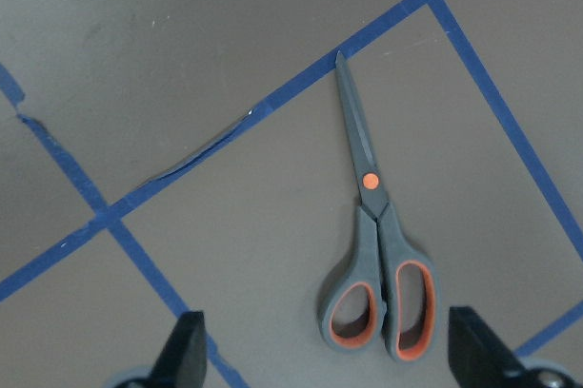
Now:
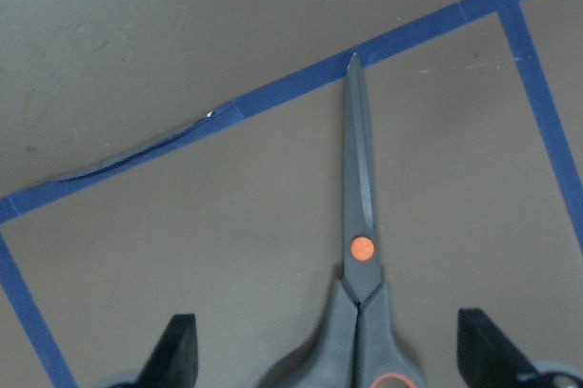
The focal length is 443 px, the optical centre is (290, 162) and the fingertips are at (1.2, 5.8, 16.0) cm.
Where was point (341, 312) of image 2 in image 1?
[366, 227]
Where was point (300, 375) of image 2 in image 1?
[347, 275]
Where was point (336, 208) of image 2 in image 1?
[347, 158]
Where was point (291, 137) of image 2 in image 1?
[308, 116]
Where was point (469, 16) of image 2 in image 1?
[409, 10]
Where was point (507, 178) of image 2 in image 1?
[458, 114]
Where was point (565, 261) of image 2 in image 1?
[511, 166]
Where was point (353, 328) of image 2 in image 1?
[376, 236]
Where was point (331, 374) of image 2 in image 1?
[367, 269]
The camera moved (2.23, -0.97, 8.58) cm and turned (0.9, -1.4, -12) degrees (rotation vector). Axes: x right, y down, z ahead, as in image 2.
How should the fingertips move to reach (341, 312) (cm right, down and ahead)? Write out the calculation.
Match in image 1: (366, 227)
Lens distortion: small
Without the rotation = (366, 227) rotated by (-0.9, 1.4, 12) degrees = (361, 250)
Parallax in y = 250 − 312 = -62 px
Pixels from centre = 250 − 162 = 88 px
Depth = (focal length × move down − pixels from centre × move ahead) ÷ parallax = (443 × (-0.97) − 88 × 8.58) ÷ (-62) = (-429.71 − 755.04) ÷ (-62) = -1184.75 ÷ (-62) = 19.1 cm
Right of the camera = (x − centre x) × depth ÷ focal length = (341 − 290) × 19.1 ÷ 443 = 2.2 cm
Down from the camera = (y − centre y) × depth ÷ focal length = (312 − 162) × 19.1 ÷ 443 = 6.5 cm
From the fingertips = (right, down, depth) − fingertips = (2.2, 6.5, 19.1) − (1.2, 5.8, 16.0) = (1.0, 0.7, 3.1) cm
Between the fingers? no
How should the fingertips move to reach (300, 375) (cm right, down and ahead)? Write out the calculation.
Match in image 1: (347, 275)
Lens distortion: small
Without the rotation = (347, 275) rotated by (-0.9, 1.4, 12) degrees = (333, 293)
Parallax in y = 293 − 375 = -82 px
Pixels from centre = 293 − 162 = 131 px
Depth = (focal length × move down − pixels from centre × move ahead) ÷ parallax = (443 × (-0.97) − 131 × 8.58) ÷ (-82) = (-429.71 − 1123.98) ÷ (-82) = -1553.69 ÷ (-82) = 18.9 cm
Right of the camera = (x − centre x) × depth ÷ focal length = (300 − 290) × 18.9 ÷ 443 = 0.4 cm
Down from the camera = (y − centre y) × depth ÷ focal length = (375 − 162) × 18.9 ÷ 443 = 9.1 cm
From the fingertips = (right, down, depth) − fingertips = (0.4, 9.1, 18.9) − (1.2, 5.8, 16.0) = (-0.8, 3.3, 2.9) cm
Between the fingers? no
